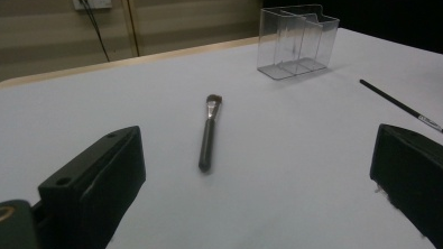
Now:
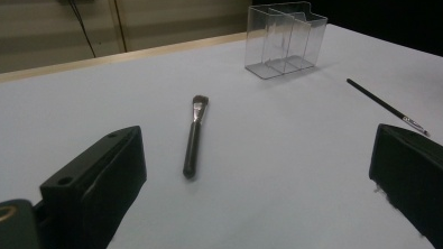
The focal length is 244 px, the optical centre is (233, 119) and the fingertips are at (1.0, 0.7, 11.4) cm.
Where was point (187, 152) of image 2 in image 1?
[201, 147]
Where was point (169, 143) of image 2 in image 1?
[184, 139]
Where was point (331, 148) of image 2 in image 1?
[344, 146]
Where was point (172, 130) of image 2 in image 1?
[186, 127]
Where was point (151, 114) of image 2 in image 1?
[164, 114]
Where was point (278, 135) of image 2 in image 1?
[291, 133]
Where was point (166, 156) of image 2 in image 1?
[181, 151]
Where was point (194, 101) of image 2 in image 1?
[208, 100]
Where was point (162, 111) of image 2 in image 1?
[175, 110]
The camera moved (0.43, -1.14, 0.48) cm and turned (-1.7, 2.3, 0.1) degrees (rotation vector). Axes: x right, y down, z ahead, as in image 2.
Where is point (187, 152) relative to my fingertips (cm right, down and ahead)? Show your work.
In image 1: (201, 147)
Lens distortion: small
Without the rotation = (201, 147) rotated by (1.7, -2.3, -0.1) degrees = (191, 140)
Shift in y = 140 - 152 = -12 px
Pixels from centre = 140 - 119 = 21 px
Depth = (focal length * move down - pixels from centre * move ahead) / shift = (244 * (-1.14) - 21 * 0.48) / (-12) = (-278.16 - 10.08) / (-12) = -288.24 / (-12) = 24.0 cm
Right of the camera = (x - centre x) * depth / focal length = (187 - 233) * 24.0 / 244 = -4.5 cm
Down from the camera = (y - centre y) * depth / focal length = (152 - 119) * 24.0 / 244 = 3.2 cm
From the fingertips = (right, down, depth) - fingertips = (-4.5, 3.2, 24.0) - (1.0, 0.7, 11.4) = (-5.5, 2.5, 12.6) cm
Between the fingers? no
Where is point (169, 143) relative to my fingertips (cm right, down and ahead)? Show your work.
In image 1: (184, 139)
Lens distortion: small
Without the rotation = (184, 139) rotated by (1.7, -2.3, -0.1) degrees = (174, 132)
Shift in y = 132 - 143 = -11 px
Pixels from centre = 132 - 119 = 13 px
Depth = (focal length * move down - pixels from centre * move ahead) / shift = (244 * (-1.14) - 13 * 0.48) / (-11) = (-278.16 - 6.24) / (-11) = -284.4 / (-11) = 25.9 cm
Right of the camera = (x - centre x) * depth / focal length = (169 - 233) * 25.9 / 244 = -6.8 cm
Down from the camera = (y - centre y) * depth / focal length = (143 - 119) * 25.9 / 244 = 2.5 cm
From the fingertips = (right, down, depth) - fingertips = (-6.8, 2.5, 25.9) - (1.0, 0.7, 11.4) = (-7.8, 1.8, 14.5) cm
Between the fingers? no
